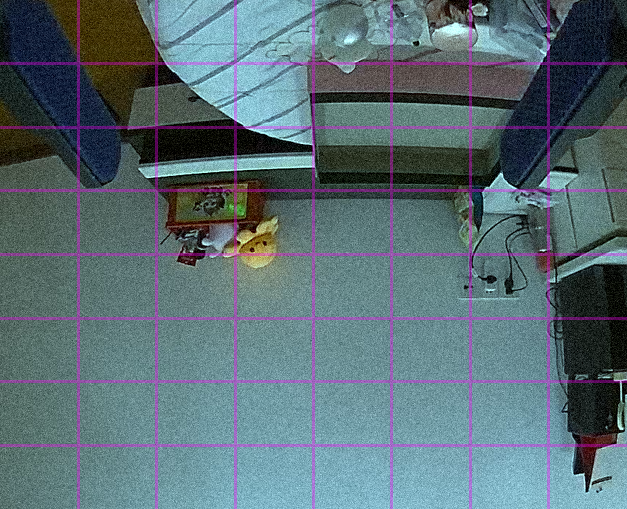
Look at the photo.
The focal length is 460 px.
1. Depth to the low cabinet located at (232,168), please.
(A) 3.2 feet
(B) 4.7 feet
B
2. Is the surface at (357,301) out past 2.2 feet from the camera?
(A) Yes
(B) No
A
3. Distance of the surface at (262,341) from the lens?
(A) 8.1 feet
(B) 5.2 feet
B
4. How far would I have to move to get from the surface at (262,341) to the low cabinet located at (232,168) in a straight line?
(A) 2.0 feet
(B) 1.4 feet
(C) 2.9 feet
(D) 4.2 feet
A
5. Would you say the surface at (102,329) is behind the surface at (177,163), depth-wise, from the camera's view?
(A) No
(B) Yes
B
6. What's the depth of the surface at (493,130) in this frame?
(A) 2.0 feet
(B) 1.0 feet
A
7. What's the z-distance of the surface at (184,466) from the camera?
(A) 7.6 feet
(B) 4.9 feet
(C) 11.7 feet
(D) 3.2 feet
B
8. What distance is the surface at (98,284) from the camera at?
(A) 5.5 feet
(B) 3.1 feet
A
